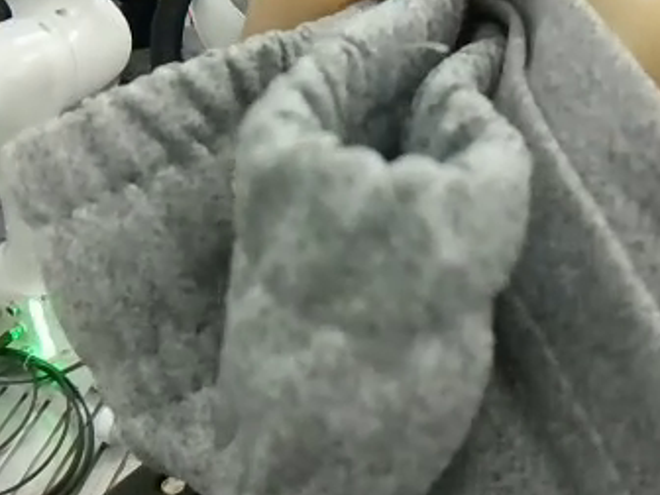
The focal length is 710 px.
- Is the spot at column 26, row 103 or the spot at column 393, row 399 the nearer one?
- the spot at column 393, row 399
- Tell me how far into the scene the spot at column 26, row 65 sits, measured from the camera. [inches]
- 24.4 in
- Give me the range from the camera to the spot at column 67, row 448. [inches]
- 27.4 in
- Say the depth of the spot at column 110, row 65. [inches]
- 28.3 in
- Out of the spot at column 65, row 368 and the spot at column 28, row 59, which is closer in?
- the spot at column 28, row 59
- Say how far the spot at column 26, row 103 is from the spot at column 26, row 65. [inches]
- 1.4 in
